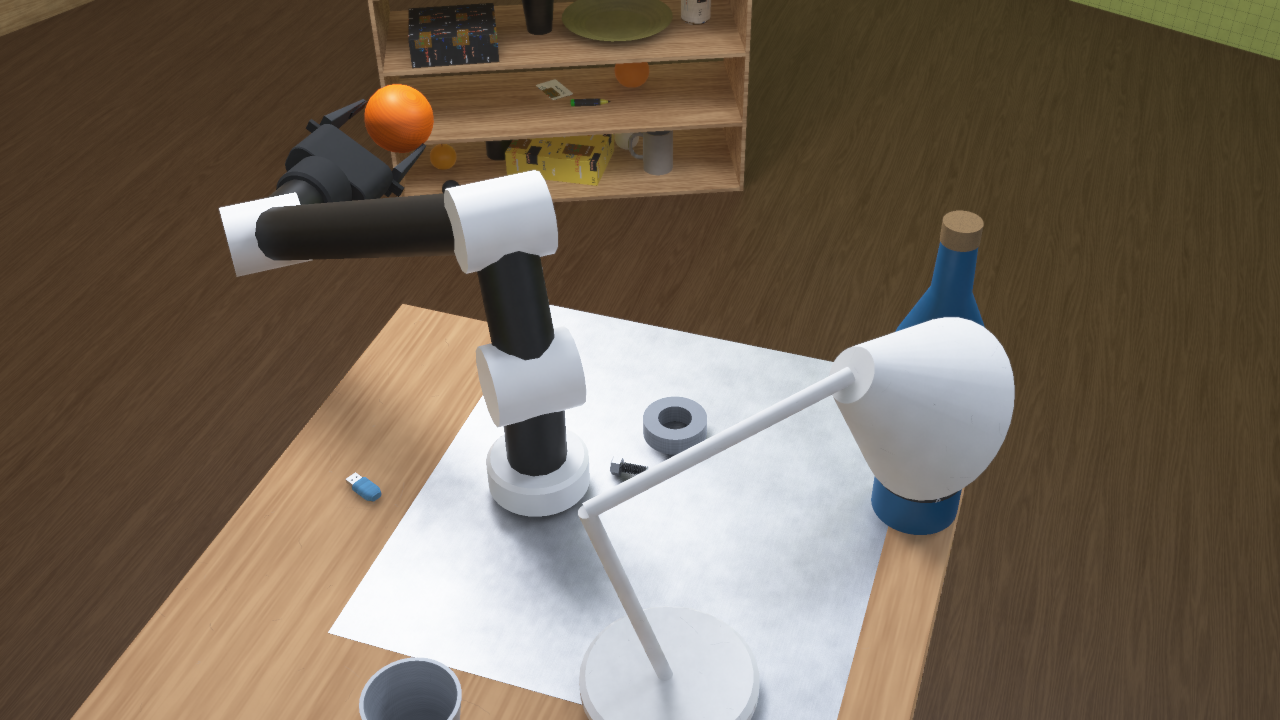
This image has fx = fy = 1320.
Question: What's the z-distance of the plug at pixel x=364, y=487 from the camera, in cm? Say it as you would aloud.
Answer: one hundred nineteen centimetres

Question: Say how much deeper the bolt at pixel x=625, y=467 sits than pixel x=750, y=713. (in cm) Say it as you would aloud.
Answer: twenty-one centimetres

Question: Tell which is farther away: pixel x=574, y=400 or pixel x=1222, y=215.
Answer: pixel x=1222, y=215

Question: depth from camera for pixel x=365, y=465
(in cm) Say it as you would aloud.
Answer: one hundred twenty-two centimetres

